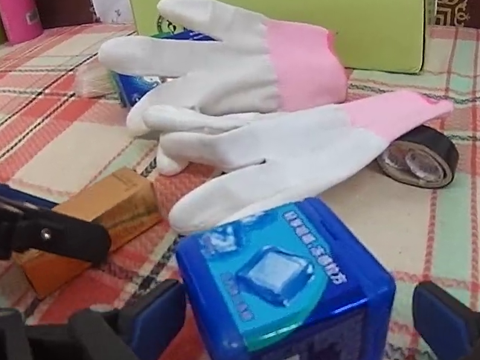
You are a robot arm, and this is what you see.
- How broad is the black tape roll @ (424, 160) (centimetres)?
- I'd say 3.8 cm.
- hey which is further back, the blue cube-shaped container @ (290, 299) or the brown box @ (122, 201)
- The brown box sits farther back.
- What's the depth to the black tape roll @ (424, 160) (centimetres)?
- It's roughly 23.7 cm from the lens.
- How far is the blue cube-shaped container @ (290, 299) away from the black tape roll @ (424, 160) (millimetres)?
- 150 mm
